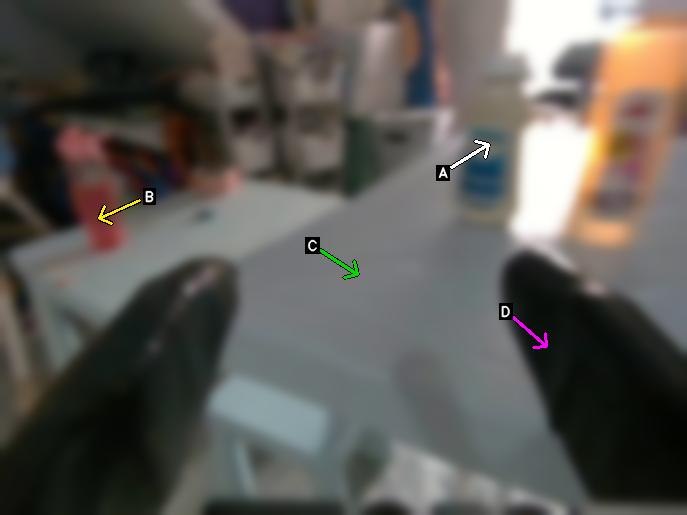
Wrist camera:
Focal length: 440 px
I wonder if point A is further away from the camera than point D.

yes

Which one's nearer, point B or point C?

point C

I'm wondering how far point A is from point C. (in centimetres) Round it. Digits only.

16

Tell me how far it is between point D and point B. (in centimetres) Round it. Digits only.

110

